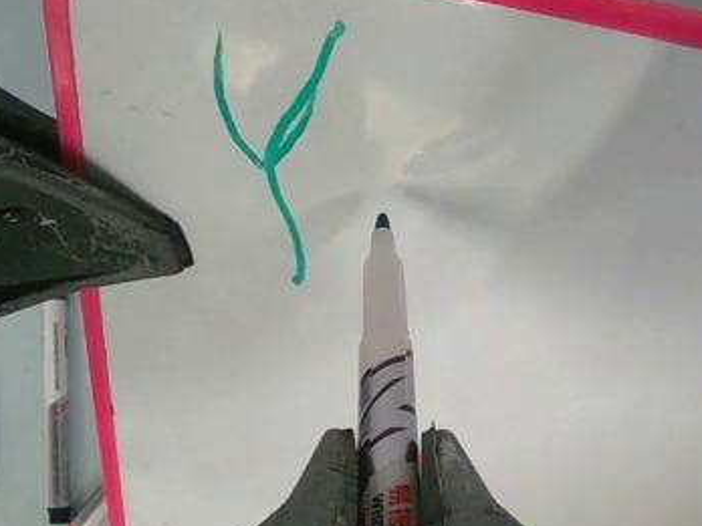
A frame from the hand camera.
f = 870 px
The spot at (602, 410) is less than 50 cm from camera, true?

yes

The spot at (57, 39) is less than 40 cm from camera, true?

yes

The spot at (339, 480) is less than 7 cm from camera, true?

no

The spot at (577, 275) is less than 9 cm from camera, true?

no

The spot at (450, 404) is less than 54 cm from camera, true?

yes

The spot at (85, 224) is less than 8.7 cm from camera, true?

no

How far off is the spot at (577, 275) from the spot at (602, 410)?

approximately 4.3 cm

